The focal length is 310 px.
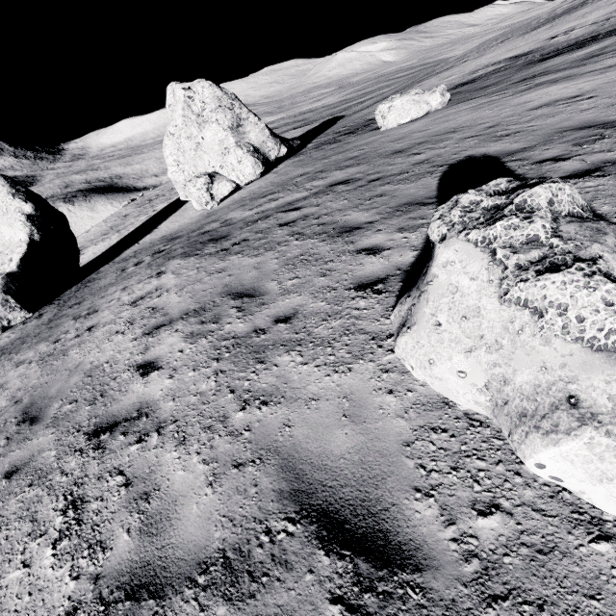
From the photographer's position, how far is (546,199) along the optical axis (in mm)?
2578

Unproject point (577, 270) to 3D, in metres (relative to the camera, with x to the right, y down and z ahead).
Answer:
(1.79, -0.25, 2.05)

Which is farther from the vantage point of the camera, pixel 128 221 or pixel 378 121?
pixel 128 221

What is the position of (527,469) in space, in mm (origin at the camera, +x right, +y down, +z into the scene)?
(1562, 1145, 2188)

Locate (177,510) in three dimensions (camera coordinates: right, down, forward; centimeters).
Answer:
(-117, 181, 275)

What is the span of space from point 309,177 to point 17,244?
44.3 feet

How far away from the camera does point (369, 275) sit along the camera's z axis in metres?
4.73

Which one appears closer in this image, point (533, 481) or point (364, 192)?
point (533, 481)

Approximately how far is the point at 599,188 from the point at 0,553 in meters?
8.72

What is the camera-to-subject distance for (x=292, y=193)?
10.9m

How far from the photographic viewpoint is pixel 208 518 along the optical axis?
2.61 metres

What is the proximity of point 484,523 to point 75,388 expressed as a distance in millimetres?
6232

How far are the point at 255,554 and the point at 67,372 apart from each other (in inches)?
231

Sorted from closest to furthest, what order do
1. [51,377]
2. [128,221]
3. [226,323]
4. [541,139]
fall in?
[226,323] → [51,377] → [541,139] → [128,221]

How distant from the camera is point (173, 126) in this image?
15.6 m

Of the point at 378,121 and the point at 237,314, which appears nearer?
the point at 237,314

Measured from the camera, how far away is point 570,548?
5.98ft

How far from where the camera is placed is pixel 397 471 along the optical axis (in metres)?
2.44

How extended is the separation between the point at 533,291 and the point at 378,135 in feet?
47.5

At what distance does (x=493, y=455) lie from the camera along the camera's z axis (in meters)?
2.32

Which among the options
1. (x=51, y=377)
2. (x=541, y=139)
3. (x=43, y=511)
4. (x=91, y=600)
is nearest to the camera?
(x=91, y=600)

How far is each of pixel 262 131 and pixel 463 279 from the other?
701 inches

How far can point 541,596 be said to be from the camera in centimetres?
171
